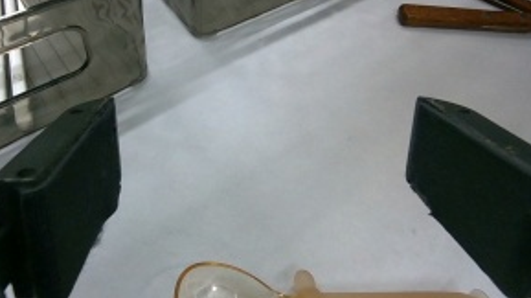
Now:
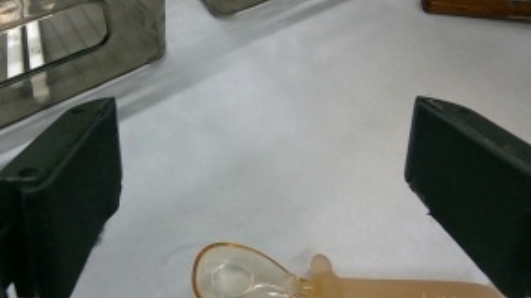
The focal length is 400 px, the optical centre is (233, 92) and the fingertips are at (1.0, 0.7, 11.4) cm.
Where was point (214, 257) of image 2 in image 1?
[196, 277]
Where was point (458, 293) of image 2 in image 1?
out of view
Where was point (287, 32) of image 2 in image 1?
[267, 50]
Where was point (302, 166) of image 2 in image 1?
[284, 182]
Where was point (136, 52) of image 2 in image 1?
[119, 75]
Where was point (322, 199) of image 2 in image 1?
[305, 214]
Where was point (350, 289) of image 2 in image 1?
out of view
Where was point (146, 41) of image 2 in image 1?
[128, 64]
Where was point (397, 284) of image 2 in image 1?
[381, 296]
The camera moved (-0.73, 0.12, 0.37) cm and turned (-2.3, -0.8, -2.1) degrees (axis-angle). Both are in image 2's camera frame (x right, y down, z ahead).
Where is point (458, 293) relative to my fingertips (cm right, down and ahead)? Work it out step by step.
In image 1: out of view, so can't triangulate
Depth by eye ~ 16.3 cm
Right of the camera ~ 9.3 cm
Down from the camera ~ 8.3 cm
From the fingertips = (right, down, depth) - fingertips = (9.3, 8.3, 16.3) - (1.0, 0.7, 11.4) = (8.3, 7.6, 4.9) cm
Between the fingers? no
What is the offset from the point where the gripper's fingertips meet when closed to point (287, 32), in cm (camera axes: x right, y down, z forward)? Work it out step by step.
In image 1: (267, 50)
Lens distortion: small, but the point shifts too little to triangulate reliably
Depth by eye ~ 25.5 cm
Right of the camera = (x - centre x) * depth / focal length = (287 - 233) * 25.5 / 400 = 3.4 cm
Down from the camera = (y - centre y) * depth / focal length = (32 - 92) * 25.5 / 400 = -3.8 cm
From the fingertips = (right, down, depth) - fingertips = (3.4, -3.8, 25.5) - (1.0, 0.7, 11.4) = (2.4, -4.5, 14.1) cm
Between the fingers? no
